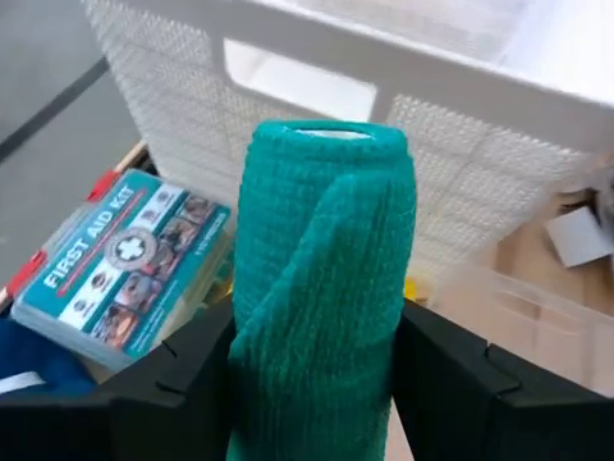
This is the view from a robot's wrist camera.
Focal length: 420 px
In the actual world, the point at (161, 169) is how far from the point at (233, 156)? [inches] 3.6 in.
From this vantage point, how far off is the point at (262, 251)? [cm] 7.5 cm.
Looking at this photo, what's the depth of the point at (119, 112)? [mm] 1648 mm.
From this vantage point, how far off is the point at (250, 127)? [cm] 24.9 cm.
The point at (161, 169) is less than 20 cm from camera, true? No.
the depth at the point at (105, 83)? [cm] 173.7 cm.
